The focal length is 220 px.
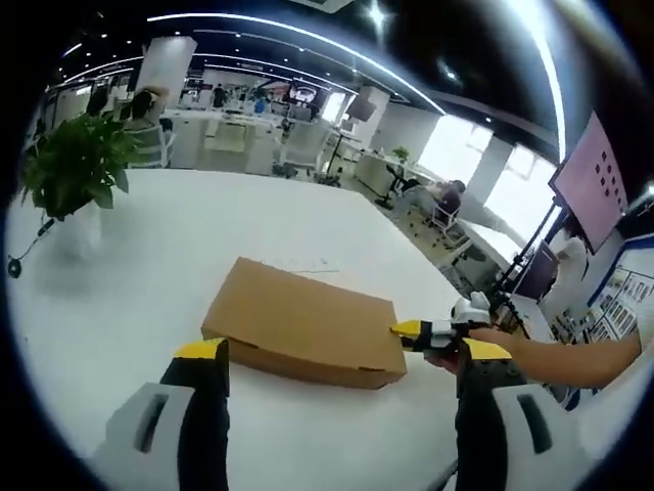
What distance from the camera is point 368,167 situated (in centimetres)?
436.9

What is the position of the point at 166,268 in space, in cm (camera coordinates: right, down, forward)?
(-36.6, 3.9, 35.1)

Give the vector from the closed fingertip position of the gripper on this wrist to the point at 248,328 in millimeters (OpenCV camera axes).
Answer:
(-116, 53, 131)

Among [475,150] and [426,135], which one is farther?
[426,135]

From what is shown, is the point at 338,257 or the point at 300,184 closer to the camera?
the point at 338,257

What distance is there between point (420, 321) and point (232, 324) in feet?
0.959

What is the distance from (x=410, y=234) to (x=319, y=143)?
188.6 centimetres

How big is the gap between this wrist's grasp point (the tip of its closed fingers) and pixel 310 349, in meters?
0.168

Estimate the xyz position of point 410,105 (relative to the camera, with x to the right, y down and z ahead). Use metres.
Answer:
(2.193, -4.406, 5.298)

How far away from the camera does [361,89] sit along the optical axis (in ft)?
17.480

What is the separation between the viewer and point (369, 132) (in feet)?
19.480

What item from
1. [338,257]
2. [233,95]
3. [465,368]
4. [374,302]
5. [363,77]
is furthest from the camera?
[363,77]

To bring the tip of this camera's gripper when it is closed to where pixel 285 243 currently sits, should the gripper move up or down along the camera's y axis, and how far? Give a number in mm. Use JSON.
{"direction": "up", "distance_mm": 67}

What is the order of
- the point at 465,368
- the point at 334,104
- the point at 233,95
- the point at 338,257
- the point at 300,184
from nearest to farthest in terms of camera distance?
the point at 465,368 < the point at 338,257 < the point at 300,184 < the point at 233,95 < the point at 334,104

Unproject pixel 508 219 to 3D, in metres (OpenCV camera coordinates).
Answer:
(3.828, -0.693, 3.748)

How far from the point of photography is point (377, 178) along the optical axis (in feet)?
13.803

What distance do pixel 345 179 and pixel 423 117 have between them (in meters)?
3.387

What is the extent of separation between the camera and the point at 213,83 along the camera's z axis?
139.00 inches

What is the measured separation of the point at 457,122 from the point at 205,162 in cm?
601.1

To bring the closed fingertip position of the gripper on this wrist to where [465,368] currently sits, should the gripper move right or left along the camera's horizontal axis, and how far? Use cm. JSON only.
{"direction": "right", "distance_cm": 6.7}

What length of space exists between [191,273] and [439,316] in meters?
0.652

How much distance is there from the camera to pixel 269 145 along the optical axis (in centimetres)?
250.6

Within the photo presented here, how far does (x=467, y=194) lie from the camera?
4550mm

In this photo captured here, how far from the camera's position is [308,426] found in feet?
0.793

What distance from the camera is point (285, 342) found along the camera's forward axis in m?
0.262

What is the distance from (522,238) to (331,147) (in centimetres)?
444.1

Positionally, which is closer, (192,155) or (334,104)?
(192,155)
